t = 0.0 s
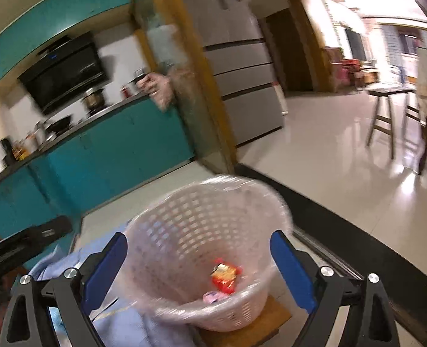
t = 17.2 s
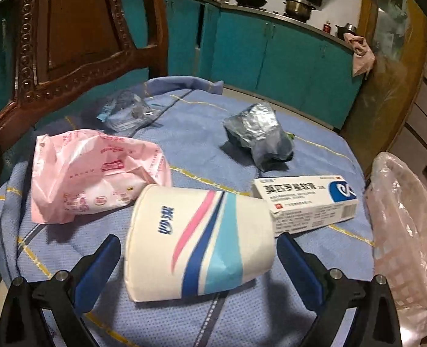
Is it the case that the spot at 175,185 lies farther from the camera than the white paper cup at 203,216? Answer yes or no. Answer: Yes.
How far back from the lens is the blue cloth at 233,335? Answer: Roughly 0.09 m.
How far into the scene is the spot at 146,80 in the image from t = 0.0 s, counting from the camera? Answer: Roughly 1.45 m.
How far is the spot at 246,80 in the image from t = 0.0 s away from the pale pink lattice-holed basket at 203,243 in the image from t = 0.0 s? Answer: Roughly 1.61 m.
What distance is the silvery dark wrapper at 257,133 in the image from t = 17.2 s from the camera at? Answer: Roughly 0.18 m.
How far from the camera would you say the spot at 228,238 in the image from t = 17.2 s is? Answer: Roughly 0.10 m.
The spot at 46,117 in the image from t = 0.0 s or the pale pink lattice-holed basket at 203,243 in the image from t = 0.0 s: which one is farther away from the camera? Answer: The spot at 46,117 in the image from t = 0.0 s.
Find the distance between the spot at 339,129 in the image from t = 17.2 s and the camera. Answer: Roughly 1.39 m.
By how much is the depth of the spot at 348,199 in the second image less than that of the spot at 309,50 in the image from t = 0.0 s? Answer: 2.68 m.
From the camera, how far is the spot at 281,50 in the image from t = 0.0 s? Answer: Roughly 3.34 m.
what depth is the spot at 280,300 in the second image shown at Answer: Roughly 0.11 m.
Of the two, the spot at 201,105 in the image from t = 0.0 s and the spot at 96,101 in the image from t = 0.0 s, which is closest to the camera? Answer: The spot at 201,105 in the image from t = 0.0 s.
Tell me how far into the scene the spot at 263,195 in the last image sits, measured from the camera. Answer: Roughly 0.15 m.
